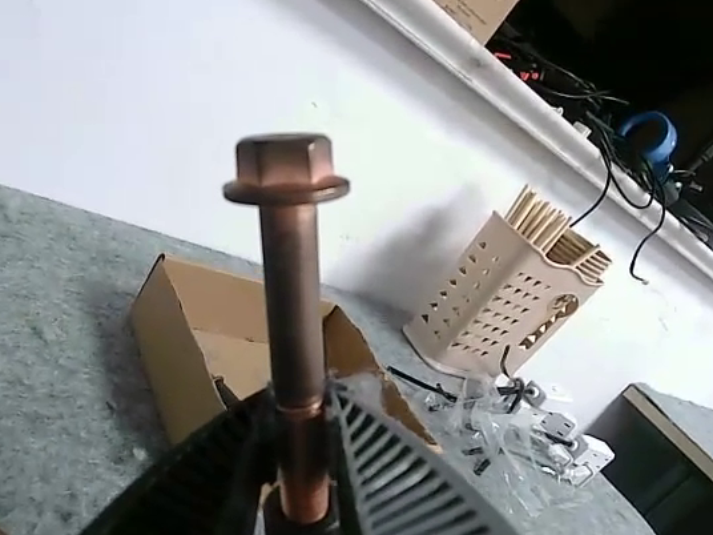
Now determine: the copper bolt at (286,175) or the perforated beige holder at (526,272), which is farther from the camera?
The perforated beige holder

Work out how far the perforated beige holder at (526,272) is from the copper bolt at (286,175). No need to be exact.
About 52cm

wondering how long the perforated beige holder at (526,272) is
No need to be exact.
About 21cm

